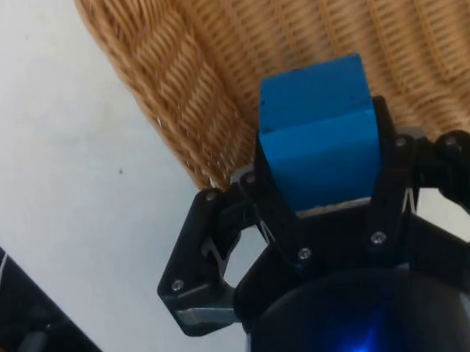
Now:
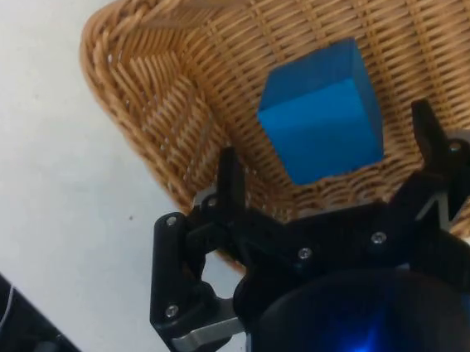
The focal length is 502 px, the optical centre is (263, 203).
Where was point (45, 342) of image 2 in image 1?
[38, 324]
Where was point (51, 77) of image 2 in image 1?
[39, 19]
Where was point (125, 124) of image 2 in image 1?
[113, 55]
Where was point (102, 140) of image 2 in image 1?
[91, 86]
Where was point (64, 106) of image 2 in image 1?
[52, 50]
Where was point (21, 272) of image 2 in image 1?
[12, 230]
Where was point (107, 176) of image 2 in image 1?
[97, 126]
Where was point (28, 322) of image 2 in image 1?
[21, 304]
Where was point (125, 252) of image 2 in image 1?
[117, 206]
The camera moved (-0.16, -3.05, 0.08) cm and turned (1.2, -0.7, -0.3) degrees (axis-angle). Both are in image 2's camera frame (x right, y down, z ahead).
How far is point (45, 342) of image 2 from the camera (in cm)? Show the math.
In image 1: (38, 324)
Lens distortion: small
Without the rotation = (38, 324) rotated by (-1.2, 0.7, 0.3) degrees = (44, 333)
Disparity in y = 333 - 342 = -9 px, too small to triangulate
Estimated depth ~ 173.2 cm
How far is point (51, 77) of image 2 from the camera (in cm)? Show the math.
In image 1: (39, 19)
Lens distortion: small
Without the rotation = (39, 19) rotated by (-1.2, 0.7, 0.3) degrees = (49, 31)
Disparity in y = 31 - 77 = -46 px
Pixels from centre = 31 - 203 = -172 px
Depth = (focal length * move down - pixels from centre * move ahead) / disparity = (502 * (-3.05) - (-172) * 0.08) / (-46) = (-1531.1 - (-13.76)) / (-46) = -1517.34 / (-46) = 33.0 cm
